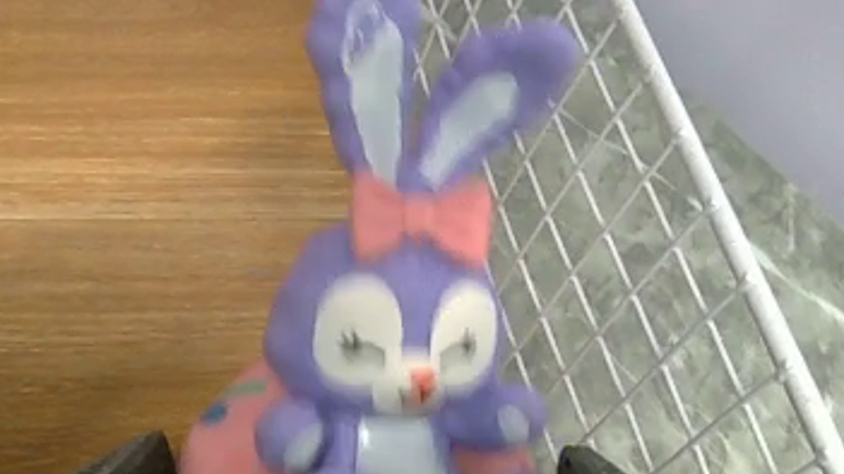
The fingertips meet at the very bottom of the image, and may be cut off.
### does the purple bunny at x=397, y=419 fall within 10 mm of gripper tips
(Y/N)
N

